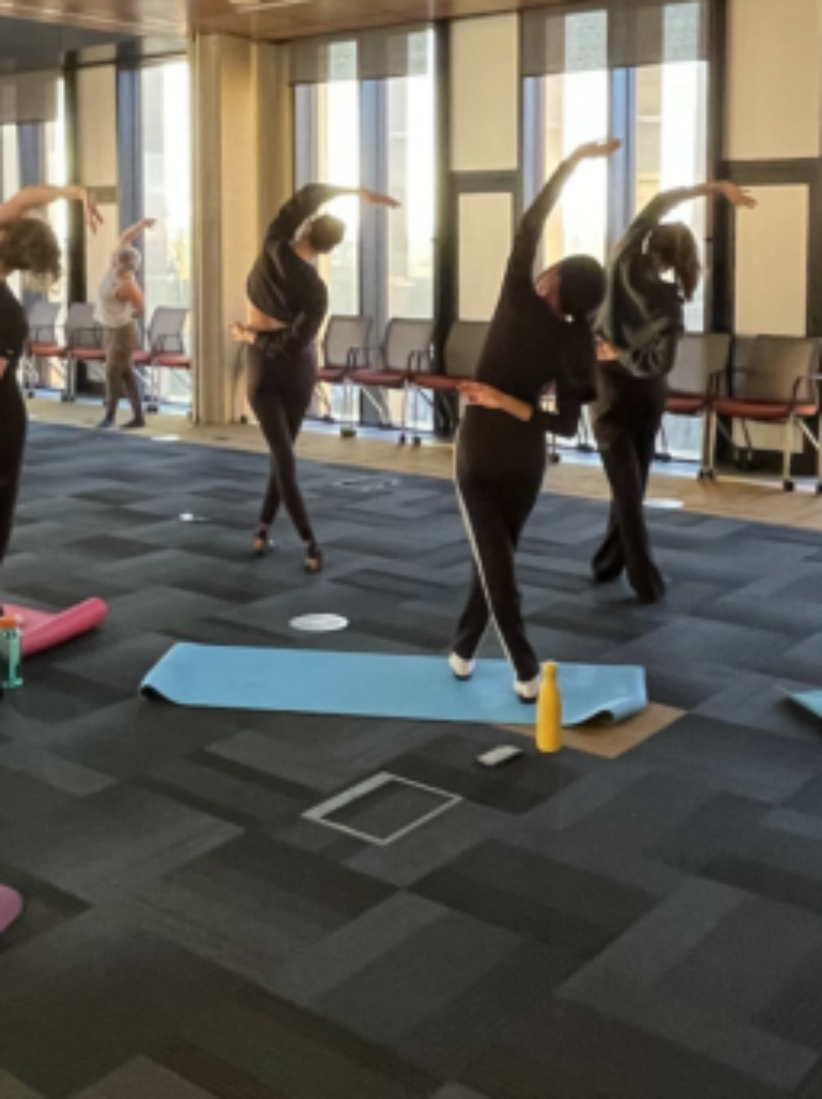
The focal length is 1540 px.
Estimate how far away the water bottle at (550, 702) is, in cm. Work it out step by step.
Endpoints: (548, 661), (548, 754)
Actual size ≈ 27.8 cm
Size in pixels = 754 - 661 = 93 px
Depth = focal length × actual size / size in pixels = 1540 × 27.8 / 93 = 460.3 cm
